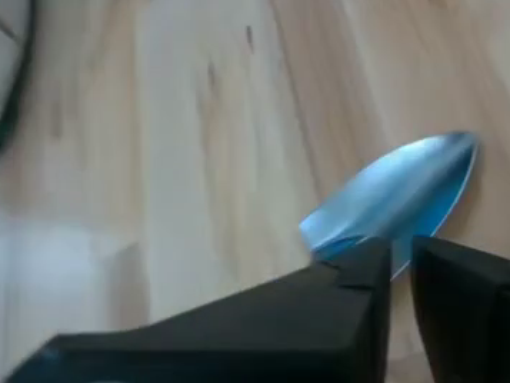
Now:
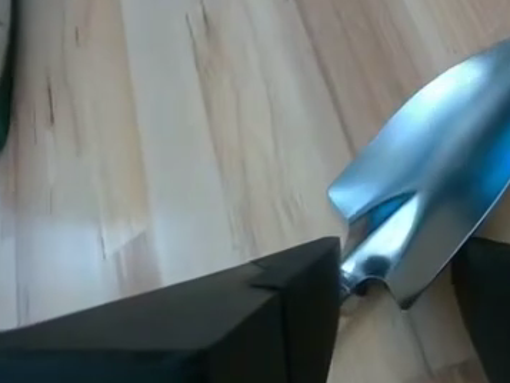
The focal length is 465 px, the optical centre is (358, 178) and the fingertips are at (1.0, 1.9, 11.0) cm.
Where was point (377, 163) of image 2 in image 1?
[337, 211]
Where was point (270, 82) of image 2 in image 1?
[260, 132]
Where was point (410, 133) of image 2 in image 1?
[366, 192]
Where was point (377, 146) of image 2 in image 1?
[341, 197]
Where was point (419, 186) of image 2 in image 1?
[368, 233]
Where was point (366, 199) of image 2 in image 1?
[327, 236]
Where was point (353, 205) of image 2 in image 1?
[317, 239]
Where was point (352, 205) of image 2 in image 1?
[315, 239]
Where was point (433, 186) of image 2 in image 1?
[379, 234]
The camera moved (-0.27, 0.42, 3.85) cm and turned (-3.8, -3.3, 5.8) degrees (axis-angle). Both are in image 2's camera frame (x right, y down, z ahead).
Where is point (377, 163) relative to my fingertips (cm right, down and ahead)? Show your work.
Match in image 1: (337, 211)
Lens distortion: small
With the camera's turn undone = (337, 211) rotated by (3.8, 3.3, -5.8) degrees = (366, 181)
Disparity in y = 181 - 163 = 18 px
Pixels from centre = 181 - 178 = 3 px
Depth = (focal length * move down - pixels from centre * move ahead) / disparity = (465 * 0.42 - 3 * 3.85) / 18 = (195.3 - 11.55) / 18 = 183.75 / 18 = 10.2 cm
Right of the camera = (x - centre x) * depth / focal length = (377 - 358) * 10.2 / 465 = 0.4 cm
Down from the camera = (y - centre y) * depth / focal length = (163 - 178) * 10.2 / 465 = -0.3 cm
Offset = (right, down, depth) - fingertips = (0.4, -0.3, 10.2) - (1.0, 1.9, 11.0) = (-0.6, -2.2, -0.8) cm
Is that point where the fingertips would close? no
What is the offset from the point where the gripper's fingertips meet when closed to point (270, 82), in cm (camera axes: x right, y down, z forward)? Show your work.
Match in image 1: (260, 132)
Lens distortion: small
With the camera's turn undone = (260, 132) rotated by (3.8, 3.3, -5.8) degrees = (281, 110)
Disparity in y = 110 - 82 = 28 px
Pixels from centre = 110 - 178 = -68 px
Depth = (focal length * move down - pixels from centre * move ahead) / disparity = (465 * 0.42 - (-68) * 3.85) / 28 = (195.3 - (-261.8)) / 28 = 457.1 / 28 = 16.3 cm
Right of the camera = (x - centre x) * depth / focal length = (270 - 358) * 16.3 / 465 = -3.1 cm
Down from the camera = (y - centre y) * depth / focal length = (82 - 178) * 16.3 / 465 = -3.4 cm
Offset = (right, down, depth) - fingertips = (-3.1, -3.4, 16.3) - (1.0, 1.9, 11.0) = (-4.1, -5.3, 5.3) cm
Is that point where the fingertips would close? no
